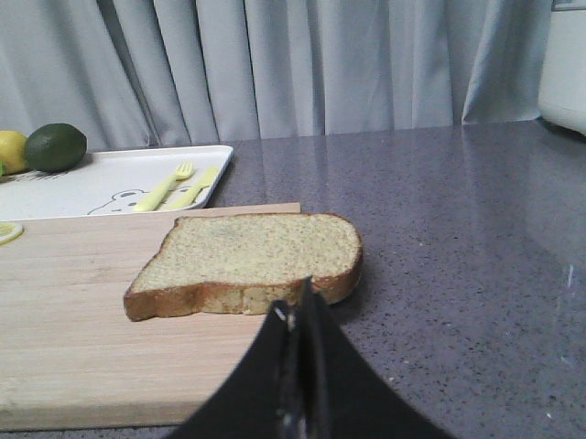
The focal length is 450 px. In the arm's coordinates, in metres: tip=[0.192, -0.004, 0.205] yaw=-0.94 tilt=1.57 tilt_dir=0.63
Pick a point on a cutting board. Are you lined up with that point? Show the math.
Cutting board: pixel (82, 338)
Where the gripper would land if lowered straight down: below the picture
Gap right in the picture: about -0.128 m
Gap up in the picture: about 0.115 m
Picture right, in the arm's axes = (cos(yaw), sin(yaw)) = (cos(-0.94), sin(-0.94)) = (0.590, -0.808)
Picture up, in the arm's axes = (-sin(yaw), cos(yaw)) = (0.808, 0.590)
Move = gap right * picture right + gap up * picture up = -0.128 * (0.590, -0.808) + 0.115 * (0.808, 0.590) = (0.017, 0.171) m
New position = tip + move = (0.192, -0.004) + (0.017, 0.171) = (0.209, 0.167) m
Length of the move = sqrt(0.017^2 + 0.171^2) = 0.172 m
Lined up (within 0.02 m)? 0.172 >= 0.02, so no
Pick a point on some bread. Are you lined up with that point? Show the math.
Bread: pixel (252, 262)
Where the gripper would land if lowered straight down: below the picture
Gap right in the picture: about -0.034 m
Gap up in the picture: about 0.157 m
Picture right, in the arm's axes = (cos(yaw), sin(yaw)) = (cos(-0.94), sin(-0.94)) = (0.590, -0.808)
Picture up, in the arm's axes = (-sin(yaw), cos(yaw)) = (0.808, 0.590)
Move = gap right * picture right + gap up * picture up = -0.034 * (0.590, -0.808) + 0.157 * (0.808, 0.590) = (0.107, 0.120) m
New position = tip + move = (0.192, -0.004) + (0.107, 0.120) = (0.299, 0.116) m
Length of the move = sqrt(0.107^2 + 0.120^2) = 0.161 m
Lined up (within 0.02 m)? 0.161 >= 0.02, so no
